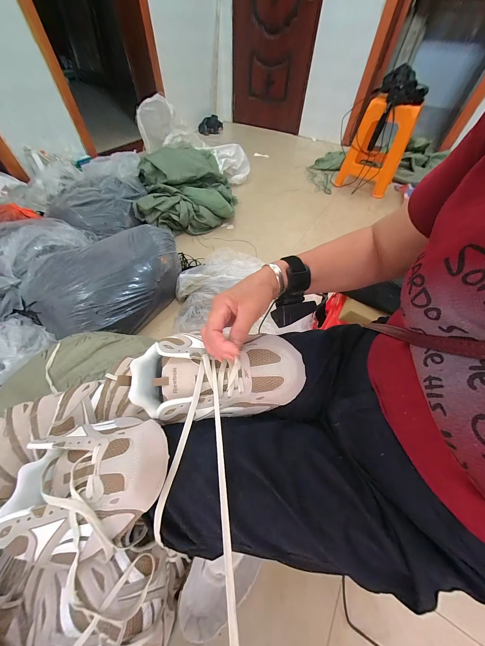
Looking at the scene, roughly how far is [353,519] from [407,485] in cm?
6.8

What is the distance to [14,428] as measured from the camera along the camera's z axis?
1.207 feet

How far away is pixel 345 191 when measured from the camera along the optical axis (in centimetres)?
158.7

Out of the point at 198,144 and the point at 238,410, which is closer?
the point at 238,410

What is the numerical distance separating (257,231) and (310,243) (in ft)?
1.053

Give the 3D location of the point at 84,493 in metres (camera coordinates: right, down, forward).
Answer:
(-0.182, 0.198, 0.249)

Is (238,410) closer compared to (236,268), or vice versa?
(238,410)

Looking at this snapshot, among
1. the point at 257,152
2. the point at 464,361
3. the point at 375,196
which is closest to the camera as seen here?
the point at 464,361

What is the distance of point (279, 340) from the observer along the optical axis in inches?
12.65

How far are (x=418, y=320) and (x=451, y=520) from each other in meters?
0.197

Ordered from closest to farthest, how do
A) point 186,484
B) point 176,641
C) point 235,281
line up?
point 186,484 < point 176,641 < point 235,281

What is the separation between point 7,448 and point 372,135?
2.185 metres

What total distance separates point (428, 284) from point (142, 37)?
6.280 ft

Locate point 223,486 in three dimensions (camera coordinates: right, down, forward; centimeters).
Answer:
(-2.0, 18.1, 23.8)

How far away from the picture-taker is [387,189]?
5.063 feet

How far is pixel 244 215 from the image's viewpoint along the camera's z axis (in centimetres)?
132.3

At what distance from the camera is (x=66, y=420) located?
36.0 centimetres

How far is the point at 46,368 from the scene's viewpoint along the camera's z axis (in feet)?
1.698

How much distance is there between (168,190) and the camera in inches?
43.96

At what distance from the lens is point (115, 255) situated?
0.814m

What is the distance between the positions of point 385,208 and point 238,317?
67.73 inches

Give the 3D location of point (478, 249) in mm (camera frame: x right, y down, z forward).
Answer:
(161, -50, 147)

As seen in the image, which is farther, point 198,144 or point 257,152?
point 257,152
